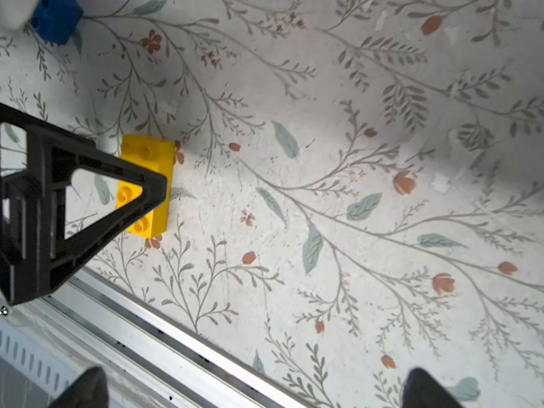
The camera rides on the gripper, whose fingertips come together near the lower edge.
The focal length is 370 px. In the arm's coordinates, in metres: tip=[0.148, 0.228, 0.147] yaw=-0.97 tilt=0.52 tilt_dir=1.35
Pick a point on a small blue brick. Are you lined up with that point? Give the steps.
Small blue brick: pixel (56, 12)
Going straight down, the gripper lands at: (344, 247)
Offset right in the image: about -0.203 m
Offset up in the image: about 0.145 m
Image right, in the arm's axes = (cos(yaw), sin(yaw)) = (cos(-0.97), sin(-0.97)) = (0.565, -0.825)
Image up, in the arm's axes = (-sin(yaw), cos(yaw)) = (0.825, 0.565)
Move = offset right * image right + offset up * image up = -0.203 * (0.565, -0.825) + 0.145 * (0.825, 0.565) = (0.005, 0.249) m
Goal = tip + move = (0.148, 0.228) + (0.005, 0.249) = (0.153, 0.477) m
Distance to move = sqrt(0.005^2 + 0.249^2) = 0.249 m
Lined up (within 0.02 m)? 0.249 >= 0.02, so no
